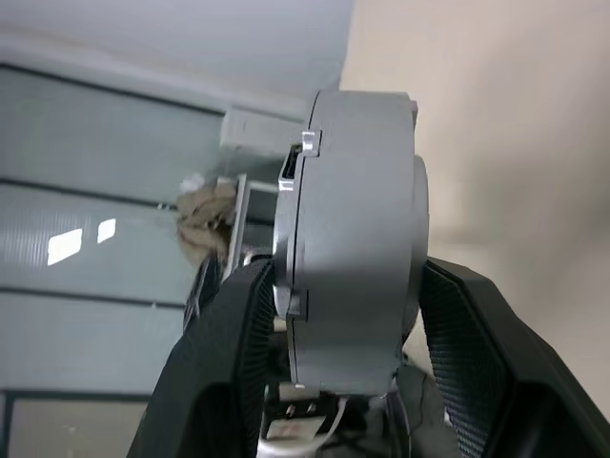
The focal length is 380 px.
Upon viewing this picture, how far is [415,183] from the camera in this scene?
0.300 ft

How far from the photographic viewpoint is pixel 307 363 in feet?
0.33

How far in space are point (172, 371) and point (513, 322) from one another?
0.06 meters

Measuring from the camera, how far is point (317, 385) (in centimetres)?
10.4

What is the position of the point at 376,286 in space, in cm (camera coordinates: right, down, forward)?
(1.8, 1.3, 8.8)

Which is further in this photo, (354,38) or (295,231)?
(354,38)

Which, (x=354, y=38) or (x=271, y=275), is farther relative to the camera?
(x=354, y=38)

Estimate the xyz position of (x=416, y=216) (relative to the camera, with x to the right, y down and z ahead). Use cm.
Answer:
(2.7, -0.3, 8.8)

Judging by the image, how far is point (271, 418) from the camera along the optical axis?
22.4 cm

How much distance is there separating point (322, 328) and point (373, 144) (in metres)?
0.05

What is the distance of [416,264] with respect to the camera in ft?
0.29

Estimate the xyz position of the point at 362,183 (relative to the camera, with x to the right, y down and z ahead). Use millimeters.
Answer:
(15, -11, 90)

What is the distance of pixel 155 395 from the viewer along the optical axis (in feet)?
0.20

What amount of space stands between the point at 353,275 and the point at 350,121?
42 mm

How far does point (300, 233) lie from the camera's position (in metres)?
0.09

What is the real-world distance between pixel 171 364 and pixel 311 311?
37 mm

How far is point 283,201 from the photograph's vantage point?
0.300 feet

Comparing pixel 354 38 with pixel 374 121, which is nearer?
pixel 374 121

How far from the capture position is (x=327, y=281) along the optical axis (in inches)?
3.48
